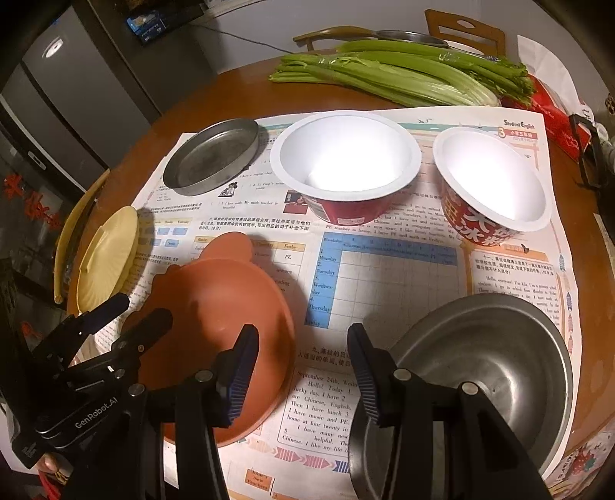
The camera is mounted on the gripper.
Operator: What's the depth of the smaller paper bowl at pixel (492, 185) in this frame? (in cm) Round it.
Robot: 15 centimetres
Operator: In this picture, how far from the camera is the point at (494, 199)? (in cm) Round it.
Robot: 15 centimetres
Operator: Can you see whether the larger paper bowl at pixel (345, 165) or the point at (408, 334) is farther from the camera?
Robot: the larger paper bowl at pixel (345, 165)
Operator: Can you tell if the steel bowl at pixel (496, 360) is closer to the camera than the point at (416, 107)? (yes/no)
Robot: yes
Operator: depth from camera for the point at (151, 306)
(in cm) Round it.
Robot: 15 centimetres
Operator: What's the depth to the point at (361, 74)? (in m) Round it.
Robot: 0.23 metres
